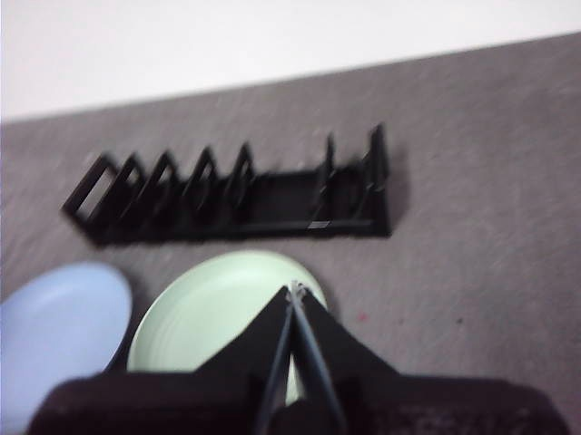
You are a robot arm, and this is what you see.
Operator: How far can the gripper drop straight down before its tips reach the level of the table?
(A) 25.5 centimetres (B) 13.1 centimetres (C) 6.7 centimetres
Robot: A
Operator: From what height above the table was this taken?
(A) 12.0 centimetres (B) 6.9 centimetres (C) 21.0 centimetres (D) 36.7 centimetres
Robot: D
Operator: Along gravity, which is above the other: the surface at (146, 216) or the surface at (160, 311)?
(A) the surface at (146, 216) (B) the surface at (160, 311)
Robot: A
